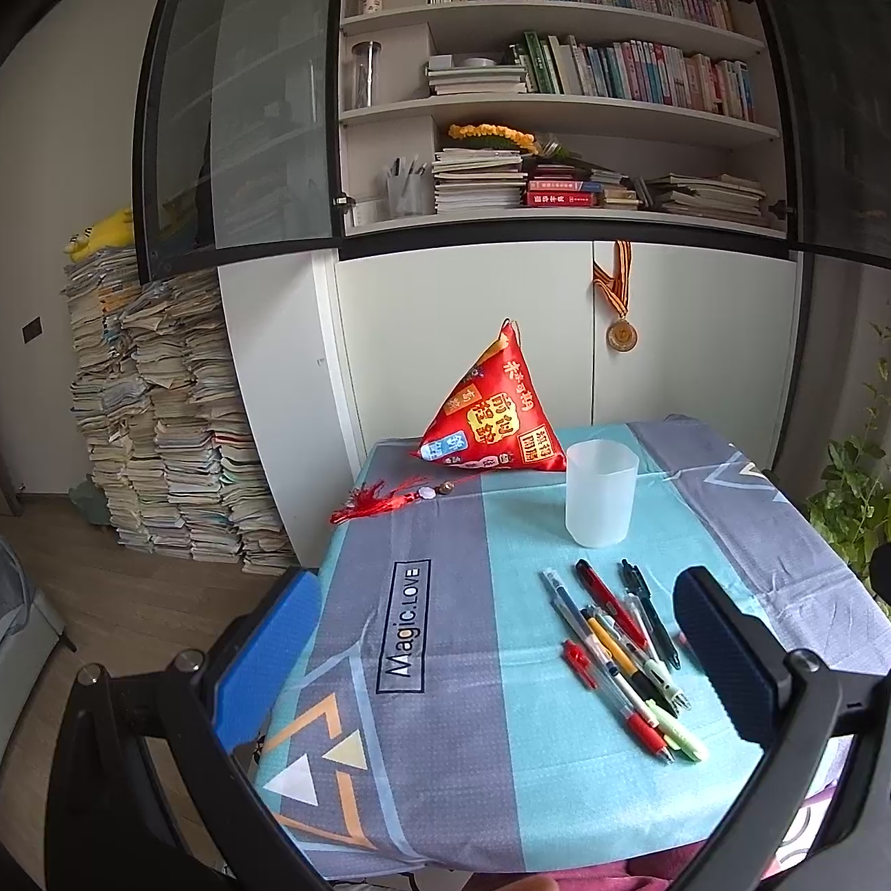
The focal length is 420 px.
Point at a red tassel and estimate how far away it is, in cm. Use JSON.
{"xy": [364, 501], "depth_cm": 52.5}
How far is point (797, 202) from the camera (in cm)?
68.3
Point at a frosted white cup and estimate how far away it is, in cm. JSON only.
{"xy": [590, 489], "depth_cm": 40.9}
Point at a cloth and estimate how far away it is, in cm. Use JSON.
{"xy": [433, 732], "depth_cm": 25.8}
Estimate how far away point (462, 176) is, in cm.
73.3
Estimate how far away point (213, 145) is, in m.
0.56
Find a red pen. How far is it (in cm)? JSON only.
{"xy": [586, 576], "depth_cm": 39.2}
